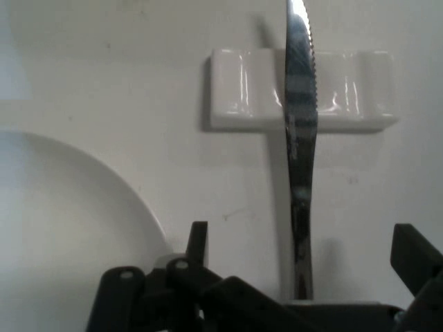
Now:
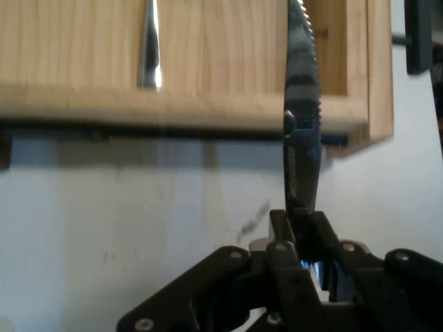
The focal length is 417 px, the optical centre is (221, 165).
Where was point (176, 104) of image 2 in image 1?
out of view
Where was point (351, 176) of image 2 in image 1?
out of view
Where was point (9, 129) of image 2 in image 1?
out of view
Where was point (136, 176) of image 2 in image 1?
out of view
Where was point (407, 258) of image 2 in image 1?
on the gripper
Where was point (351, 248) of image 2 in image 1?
on the gripper
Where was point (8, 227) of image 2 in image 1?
out of view
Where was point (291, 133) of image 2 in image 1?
moved
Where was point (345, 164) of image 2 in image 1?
out of view
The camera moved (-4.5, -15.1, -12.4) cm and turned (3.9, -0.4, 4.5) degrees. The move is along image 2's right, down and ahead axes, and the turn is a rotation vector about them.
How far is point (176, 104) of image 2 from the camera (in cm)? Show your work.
In image 1: out of view, so can't triangulate
Estimated depth: about 30.6 cm
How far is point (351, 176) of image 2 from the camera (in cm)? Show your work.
In image 1: out of view, so can't triangulate
Estimated depth: about 39.6 cm
